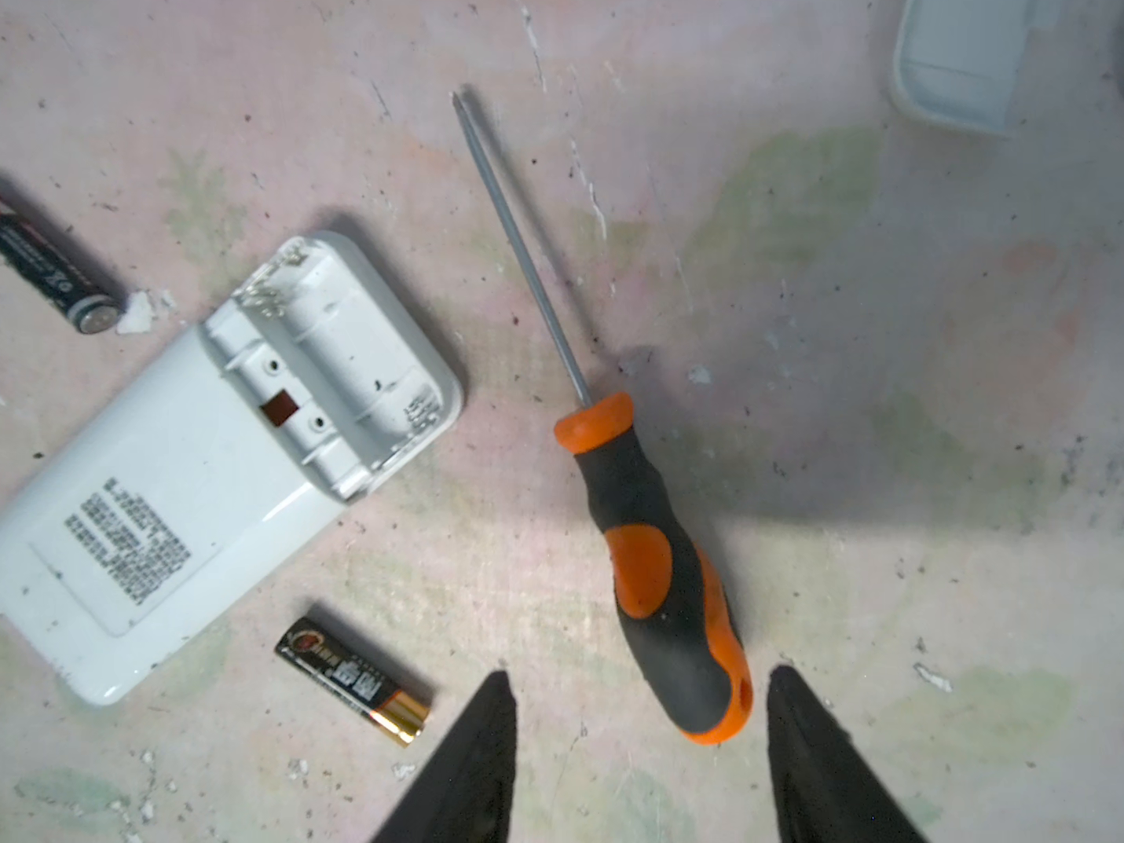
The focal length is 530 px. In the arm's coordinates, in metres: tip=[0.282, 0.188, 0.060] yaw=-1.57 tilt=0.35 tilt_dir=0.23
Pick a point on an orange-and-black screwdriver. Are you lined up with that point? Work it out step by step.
Orange-and-black screwdriver: at (651, 553)
Spot straight below the gripper: (638, 622)
Error right in the picture ≈ 0.003 m
Error up in the picture ≈ 0.013 m
Picture right, in the arm's axes = (cos(yaw), sin(yaw)) = (cos(-1.57), sin(-1.57)) = (0.001, -1.000)
Picture up, in the arm's axes = (-sin(yaw), cos(yaw)) = (1.000, 0.001)
Move = error right × picture right + error up × picture up = 0.003 × (0.001, -1.000) + 0.013 × (1.000, 0.001) = (0.013, -0.003) m
New position = tip + move = (0.282, 0.188) + (0.013, -0.003) = (0.295, 0.185) m
Length of the move = √(0.013² + (-0.003)²) = 0.013 m
Lined up (within 0.02 m)? 0.013 < 0.02, so yes
